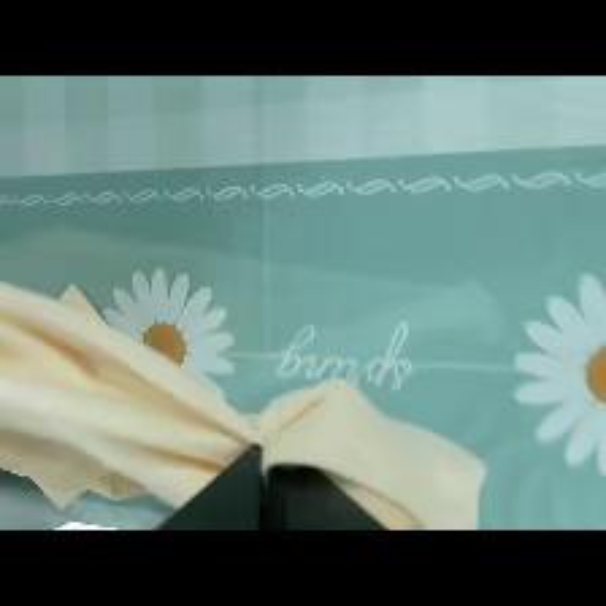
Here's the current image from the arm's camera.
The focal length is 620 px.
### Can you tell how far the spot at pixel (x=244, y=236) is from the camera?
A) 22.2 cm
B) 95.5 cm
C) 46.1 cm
C

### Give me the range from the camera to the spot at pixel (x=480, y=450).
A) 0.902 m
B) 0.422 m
B

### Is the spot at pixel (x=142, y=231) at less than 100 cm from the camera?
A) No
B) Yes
B

